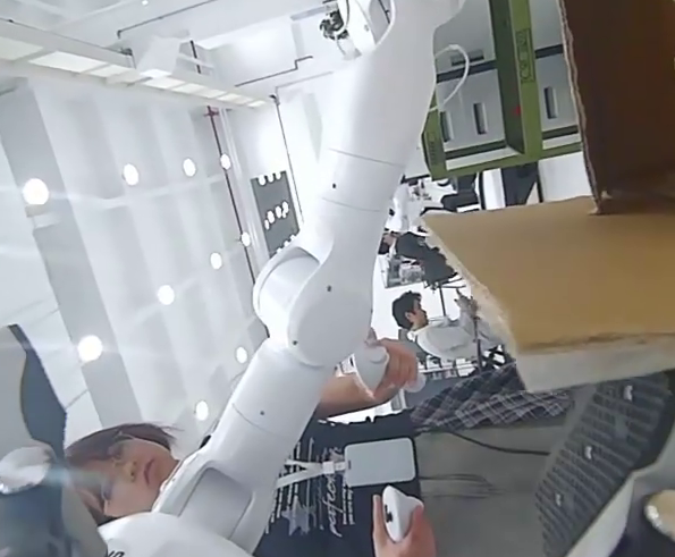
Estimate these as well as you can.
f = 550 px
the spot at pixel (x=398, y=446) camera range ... 33.4 inches
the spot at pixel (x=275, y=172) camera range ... 284.7 inches
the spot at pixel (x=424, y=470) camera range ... 32.0 inches
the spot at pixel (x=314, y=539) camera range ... 32.3 inches
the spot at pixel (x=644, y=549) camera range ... 2.5 inches
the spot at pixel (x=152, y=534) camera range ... 16.8 inches
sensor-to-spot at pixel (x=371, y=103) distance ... 18.8 inches
